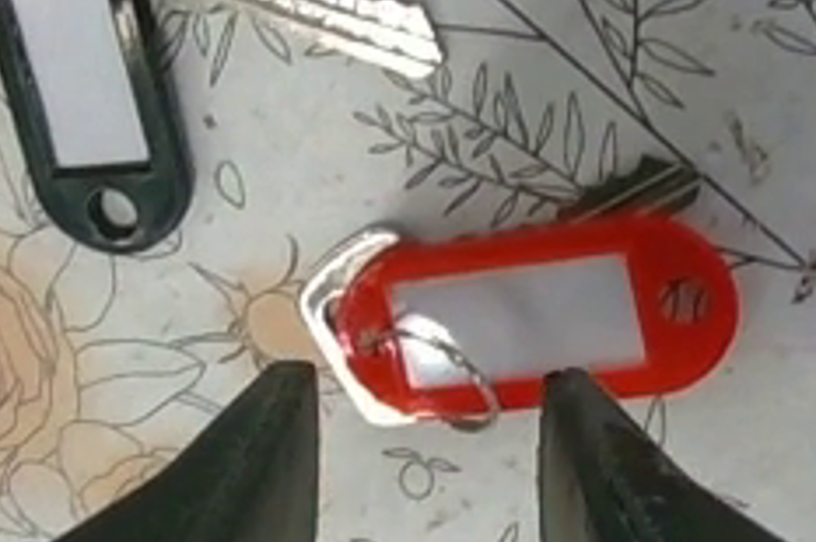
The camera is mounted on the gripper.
Prompt: Horizontal direction for moving the black-tagged key to the red tag? (left/right)
Response: right

Prompt: To land on the black-tagged key, should the red tag move up or down on screen?
Response: up

